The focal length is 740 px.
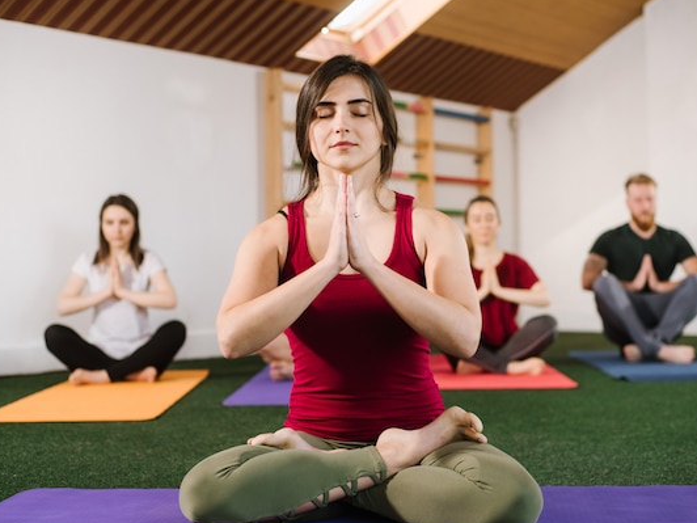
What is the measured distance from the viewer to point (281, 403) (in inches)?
112

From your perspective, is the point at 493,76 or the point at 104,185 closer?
the point at 104,185

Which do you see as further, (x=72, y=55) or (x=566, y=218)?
(x=566, y=218)

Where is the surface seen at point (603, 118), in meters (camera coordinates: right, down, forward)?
(2.22, -1.24, 6.40)

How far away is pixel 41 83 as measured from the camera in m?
4.07

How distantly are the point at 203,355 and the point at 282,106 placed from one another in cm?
175

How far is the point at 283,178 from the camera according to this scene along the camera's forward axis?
4.97m

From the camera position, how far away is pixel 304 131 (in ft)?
4.84

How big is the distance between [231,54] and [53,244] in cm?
168

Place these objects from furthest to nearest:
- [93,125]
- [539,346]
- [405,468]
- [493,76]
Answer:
[493,76], [93,125], [539,346], [405,468]

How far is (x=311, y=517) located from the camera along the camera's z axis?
1389 millimetres

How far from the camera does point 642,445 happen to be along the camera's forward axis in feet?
6.98

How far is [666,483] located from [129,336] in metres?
2.65

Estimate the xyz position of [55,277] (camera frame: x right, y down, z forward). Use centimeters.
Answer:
(-164, 9, 412)

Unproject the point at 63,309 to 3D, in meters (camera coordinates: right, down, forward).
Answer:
(-1.39, 0.24, 3.58)

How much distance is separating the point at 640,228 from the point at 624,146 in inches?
95.7

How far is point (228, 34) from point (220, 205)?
3.50ft

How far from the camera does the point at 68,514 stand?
57.9 inches

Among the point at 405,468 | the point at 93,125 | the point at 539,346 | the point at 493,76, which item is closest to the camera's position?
the point at 405,468

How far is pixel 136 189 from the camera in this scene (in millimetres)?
4429

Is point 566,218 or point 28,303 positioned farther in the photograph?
point 566,218

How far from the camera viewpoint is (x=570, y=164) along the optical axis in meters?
6.63

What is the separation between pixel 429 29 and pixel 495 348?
268 centimetres
